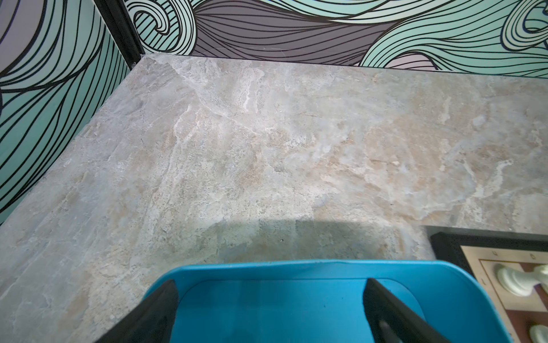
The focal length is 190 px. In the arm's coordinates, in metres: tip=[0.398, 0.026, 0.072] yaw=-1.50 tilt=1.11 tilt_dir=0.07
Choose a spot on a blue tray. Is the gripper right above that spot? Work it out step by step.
Blue tray: at (294, 300)
Spot straight below the gripper: (267, 303)
Error right in the picture ~ 0.020 m
Error up in the picture ~ 0.002 m
Picture right, in the arm's axes = (cos(yaw), sin(yaw)) = (cos(-1.50), sin(-1.50)) = (0.071, -0.997)
Picture up, in the arm's axes = (-sin(yaw), cos(yaw)) = (0.997, 0.071)
Move = error right * picture right + error up * picture up = 0.020 * (0.071, -0.997) + 0.002 * (0.997, 0.071) = (0.003, -0.020) m
New position = tip + move = (0.398, 0.026) + (0.003, -0.020) = (0.401, 0.006) m
Length of the move = sqrt(0.003**2 + (-0.020)**2) = 0.02022 m
Lined up (within 0.02 m)? 0.02022 >= 0.02, so no
